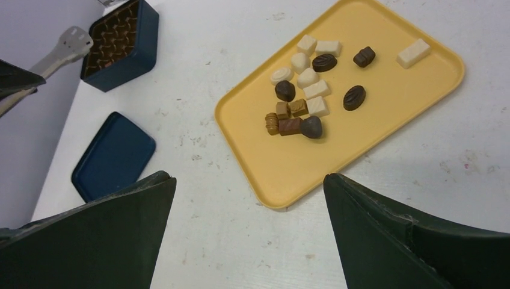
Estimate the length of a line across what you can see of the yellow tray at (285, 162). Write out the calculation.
Real size: about 30.9 cm
Opposite edges: (236, 158), (419, 29)
Size in pixels = sqrt((419 - 236)^2 + (158 - 29)^2) = 224 px
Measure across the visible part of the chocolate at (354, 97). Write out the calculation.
Real size: about 3.5 cm
Opposite edges: (344, 108), (363, 88)
Size in pixels = sqrt((363 - 344)^2 + (108 - 88)^2) = 28 px
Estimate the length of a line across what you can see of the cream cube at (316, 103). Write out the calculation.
Real size: about 2.7 cm
Opposite edges: (315, 97), (320, 116)
Size in pixels = sqrt((320 - 315)^2 + (116 - 97)^2) = 20 px
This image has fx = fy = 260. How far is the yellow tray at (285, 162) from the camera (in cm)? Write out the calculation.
Depth = focal length * real size / size in pixels = 260 * 30.9 / 224 = 35.9 cm
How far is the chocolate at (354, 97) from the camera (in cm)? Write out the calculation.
Depth = focal length * real size / size in pixels = 260 * 3.5 / 28 = 32.5 cm
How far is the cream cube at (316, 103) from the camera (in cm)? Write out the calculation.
Depth = focal length * real size / size in pixels = 260 * 2.7 / 20 = 35.1 cm
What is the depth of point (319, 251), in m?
0.320
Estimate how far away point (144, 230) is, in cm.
11.1
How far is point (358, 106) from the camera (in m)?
0.351
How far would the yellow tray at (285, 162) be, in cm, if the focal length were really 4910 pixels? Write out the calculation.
Depth = focal length * real size / size in pixels = 4910 * 30.9 / 224 = 677.3 cm
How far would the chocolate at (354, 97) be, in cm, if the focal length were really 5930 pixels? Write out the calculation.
Depth = focal length * real size / size in pixels = 5930 * 3.5 / 28 = 741.2 cm
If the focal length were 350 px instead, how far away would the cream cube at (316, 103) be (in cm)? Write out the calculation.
Depth = focal length * real size / size in pixels = 350 * 2.7 / 20 = 47.3 cm
